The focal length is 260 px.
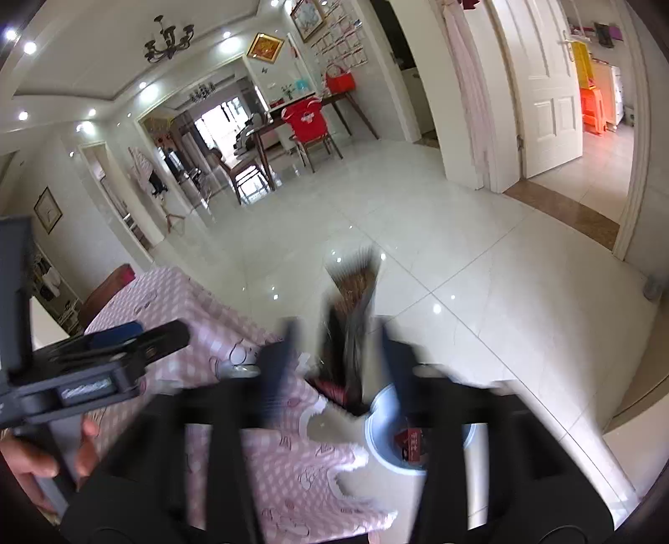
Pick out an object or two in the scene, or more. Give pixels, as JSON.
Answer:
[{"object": "dark snack wrapper", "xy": [353, 301]}]

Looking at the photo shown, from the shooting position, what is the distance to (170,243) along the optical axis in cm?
313.4

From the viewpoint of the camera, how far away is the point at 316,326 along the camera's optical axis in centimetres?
110.8

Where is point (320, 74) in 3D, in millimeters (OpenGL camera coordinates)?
(-212, 2647, -3023)

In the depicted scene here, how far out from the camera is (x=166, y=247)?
3.06m

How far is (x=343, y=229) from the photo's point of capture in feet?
5.28

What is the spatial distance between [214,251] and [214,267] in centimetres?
32.3

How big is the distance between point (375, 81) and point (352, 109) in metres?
0.76

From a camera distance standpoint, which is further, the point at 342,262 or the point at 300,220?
the point at 300,220

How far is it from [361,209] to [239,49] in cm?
370.1

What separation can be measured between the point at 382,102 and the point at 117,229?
3.42 metres

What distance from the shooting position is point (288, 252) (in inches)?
65.32

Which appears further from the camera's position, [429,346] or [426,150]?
[426,150]

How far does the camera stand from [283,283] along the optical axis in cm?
142.9

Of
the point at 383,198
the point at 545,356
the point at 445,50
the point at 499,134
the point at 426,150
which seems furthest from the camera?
the point at 426,150

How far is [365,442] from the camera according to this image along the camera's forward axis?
65.5 centimetres

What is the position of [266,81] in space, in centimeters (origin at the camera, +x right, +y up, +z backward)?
(-113.6, 290.1, -339.4)

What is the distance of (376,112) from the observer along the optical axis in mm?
2543
